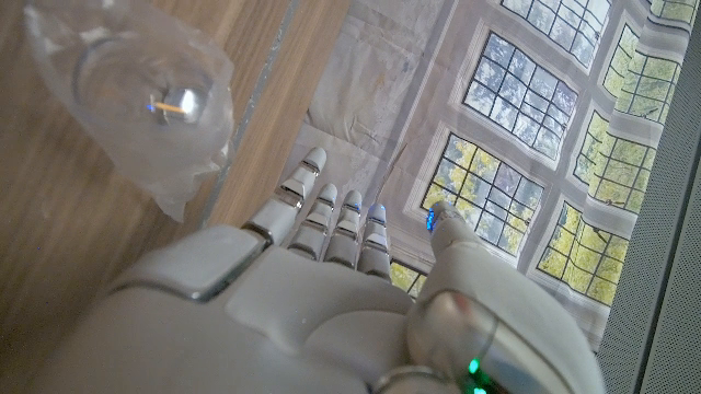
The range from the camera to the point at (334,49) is 0.501 meters.
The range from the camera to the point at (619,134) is 0.649 meters.
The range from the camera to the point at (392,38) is 0.516 meters.
